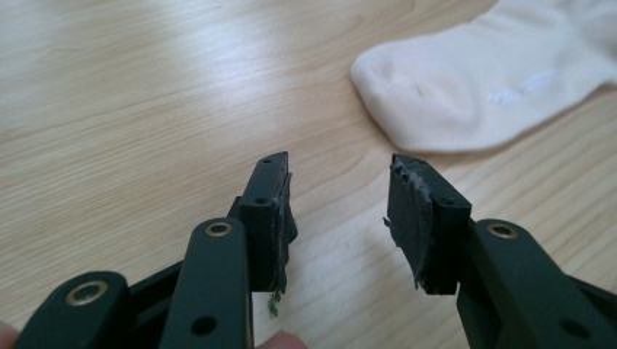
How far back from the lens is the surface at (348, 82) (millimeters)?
roughly 166 mm
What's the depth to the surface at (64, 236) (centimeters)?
roughly 11.8 cm
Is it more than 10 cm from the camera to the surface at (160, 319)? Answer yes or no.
no
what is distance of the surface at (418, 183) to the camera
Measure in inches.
roughly 3.3 in
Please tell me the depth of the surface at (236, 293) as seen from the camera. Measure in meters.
roughly 0.053 m
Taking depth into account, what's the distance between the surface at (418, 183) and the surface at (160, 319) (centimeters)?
roughly 6.8 cm
